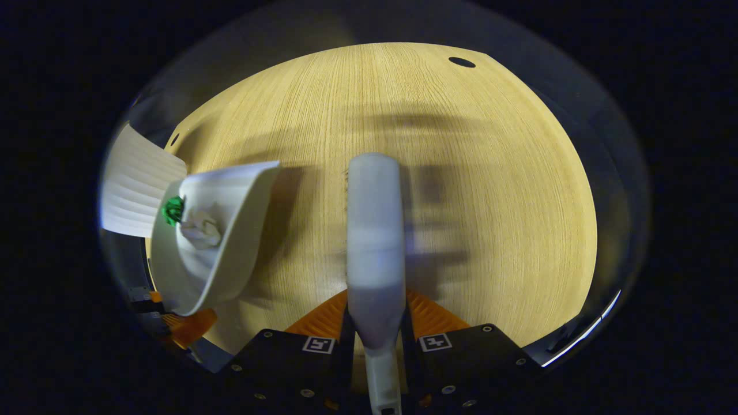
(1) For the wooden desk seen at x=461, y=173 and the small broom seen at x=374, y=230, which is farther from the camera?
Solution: The wooden desk
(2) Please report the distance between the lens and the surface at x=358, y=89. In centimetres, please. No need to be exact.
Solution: Around 20 centimeters
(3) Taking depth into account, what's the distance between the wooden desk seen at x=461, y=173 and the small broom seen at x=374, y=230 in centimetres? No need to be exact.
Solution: Around 11 centimeters
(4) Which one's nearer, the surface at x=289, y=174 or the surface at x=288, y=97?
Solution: The surface at x=289, y=174
